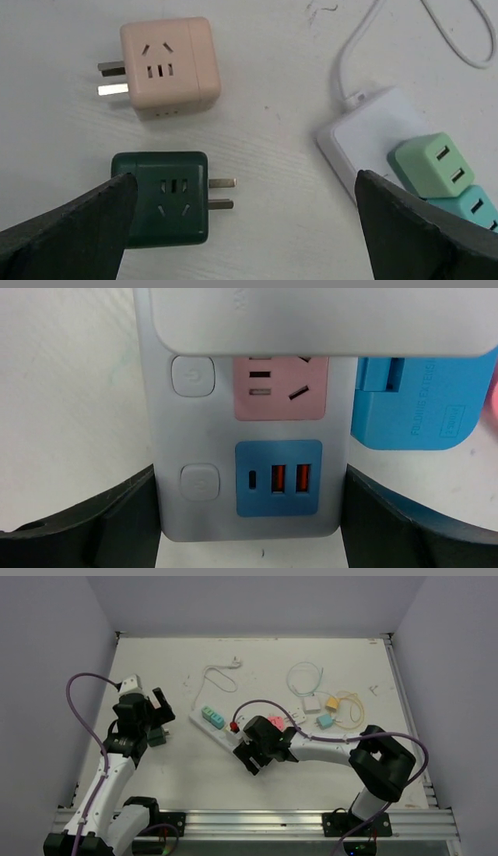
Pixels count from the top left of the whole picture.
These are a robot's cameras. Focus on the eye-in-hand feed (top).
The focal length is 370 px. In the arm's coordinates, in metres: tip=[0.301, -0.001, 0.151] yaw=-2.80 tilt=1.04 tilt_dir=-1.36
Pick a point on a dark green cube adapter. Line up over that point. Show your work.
Dark green cube adapter: at (161, 199)
Going straight down, the gripper lands at: (216, 180)
Error right in the picture ≈ -0.035 m
Error up in the picture ≈ -0.012 m
Picture right, in the arm's axes = (cos(yaw), sin(yaw)) = (cos(-2.80), sin(-2.80)) = (-0.942, -0.335)
Picture up, in the arm's axes = (-sin(yaw), cos(yaw)) = (0.335, -0.942)
Move = error right × picture right + error up × picture up = -0.035 × (-0.942, -0.335) + (-0.012) × (0.335, -0.942) = (0.029, 0.023) m
Goal = tip + move = (0.301, -0.001) + (0.029, 0.023) = (0.330, 0.022) m
Length of the move = √(0.029² + 0.023²) = 0.037 m
Already lined up (within 0.02 m)? 0.037 ≥ 0.02, so no
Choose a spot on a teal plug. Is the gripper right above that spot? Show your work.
Teal plug: at (478, 209)
Going straight down, the gripper lands at: (216, 180)
Error right in the picture ≈ 0.184 m
Error up in the picture ≈ -0.021 m
Picture right, in the arm's axes = (cos(yaw), sin(yaw)) = (cos(-2.80), sin(-2.80)) = (-0.942, -0.335)
Picture up, in the arm's axes = (-sin(yaw), cos(yaw)) = (0.335, -0.942)
Move = error right × picture right + error up × picture up = 0.184 × (-0.942, -0.335) + (-0.021) × (0.335, -0.942) = (-0.180, -0.042) m
Goal = tip + move = (0.301, -0.001) + (-0.180, -0.042) = (0.121, -0.043) m
Length of the move = √((-0.180)² + (-0.042)²) = 0.185 m
Lined up (within 0.02 m)? 0.185 ≥ 0.02, so no
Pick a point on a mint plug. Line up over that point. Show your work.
Mint plug: at (432, 164)
Going straight down, the gripper lands at: (216, 180)
Error right in the picture ≈ 0.145 m
Error up in the picture ≈ 0.010 m
Picture right, in the arm's axes = (cos(yaw), sin(yaw)) = (cos(-2.80), sin(-2.80)) = (-0.942, -0.335)
Picture up, in the arm's axes = (-sin(yaw), cos(yaw)) = (0.335, -0.942)
Move = error right × picture right + error up × picture up = 0.145 × (-0.942, -0.335) + 0.010 × (0.335, -0.942) = (-0.133, -0.058) m
Goal = tip + move = (0.301, -0.001) + (-0.133, -0.058) = (0.168, -0.059) m
Length of the move = √((-0.133)² + (-0.058)²) = 0.145 m
Already lined up (within 0.02 m)? 0.145 ≥ 0.02, so no
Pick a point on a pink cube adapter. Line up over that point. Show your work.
Pink cube adapter: at (169, 66)
Going straight down, the gripper lands at: (216, 180)
Error right in the picture ≈ -0.035 m
Error up in the picture ≈ 0.070 m
Picture right, in the arm's axes = (cos(yaw), sin(yaw)) = (cos(-2.80), sin(-2.80)) = (-0.942, -0.335)
Picture up, in the arm's axes = (-sin(yaw), cos(yaw)) = (0.335, -0.942)
Move = error right × picture right + error up × picture up = -0.035 × (-0.942, -0.335) + 0.070 × (0.335, -0.942) = (0.056, -0.054) m
Goal = tip + move = (0.301, -0.001) + (0.056, -0.054) = (0.357, -0.055) m
Length of the move = √(0.056² + (-0.054)²) = 0.078 m
Already lined up (within 0.02 m)? 0.078 ≥ 0.02, so no
